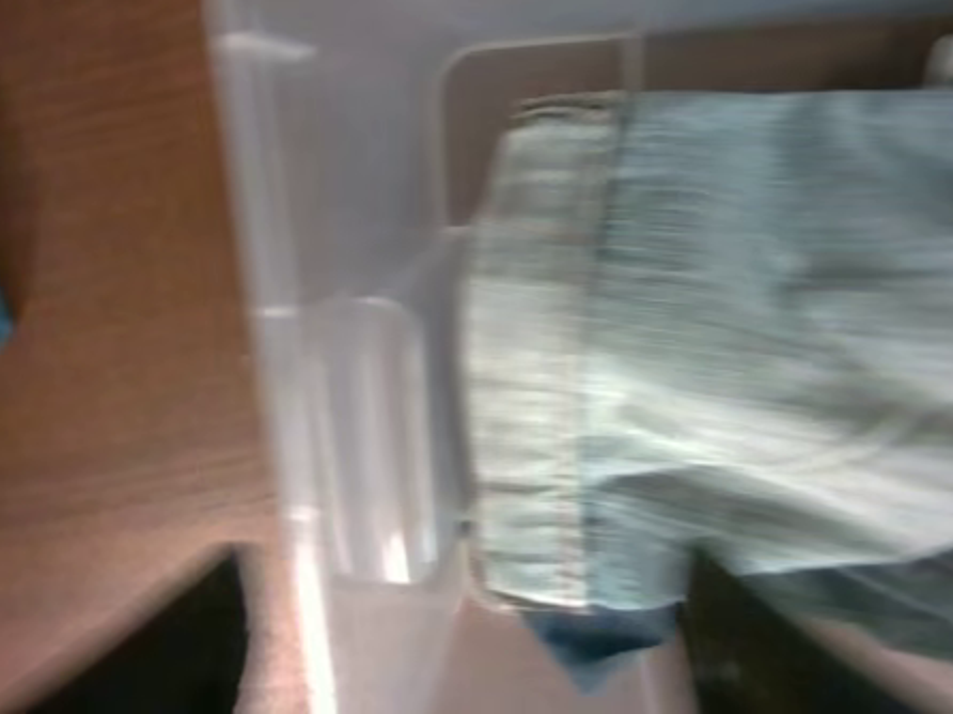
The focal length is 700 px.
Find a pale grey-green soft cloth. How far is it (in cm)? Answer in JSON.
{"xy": [808, 317], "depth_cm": 17.4}
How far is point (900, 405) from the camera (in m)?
0.173
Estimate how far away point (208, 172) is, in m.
0.289
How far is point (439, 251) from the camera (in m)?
0.279
